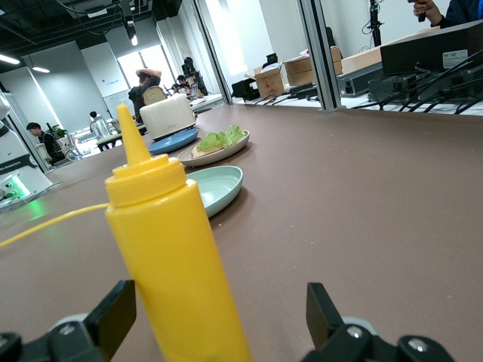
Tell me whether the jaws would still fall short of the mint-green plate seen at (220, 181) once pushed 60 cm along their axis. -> No.
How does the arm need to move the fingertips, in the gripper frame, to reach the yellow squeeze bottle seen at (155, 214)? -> Looks like 2.6 cm to the left, 5.1 cm up and 3.7 cm back.
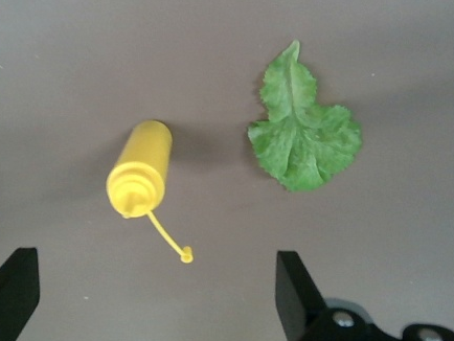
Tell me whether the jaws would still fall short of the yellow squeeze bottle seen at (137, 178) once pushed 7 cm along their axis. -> Yes.
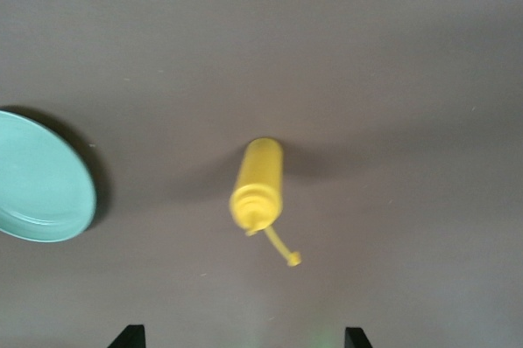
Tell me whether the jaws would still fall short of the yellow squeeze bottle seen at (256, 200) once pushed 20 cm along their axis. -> No.
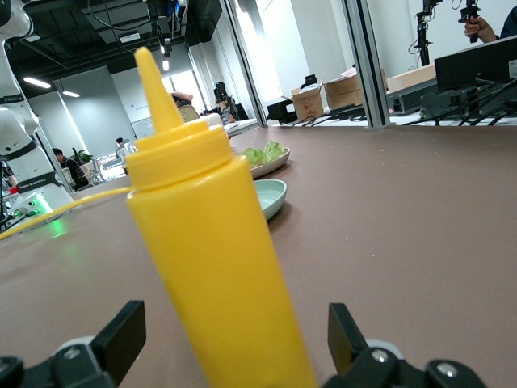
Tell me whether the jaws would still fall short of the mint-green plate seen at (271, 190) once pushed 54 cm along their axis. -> No.
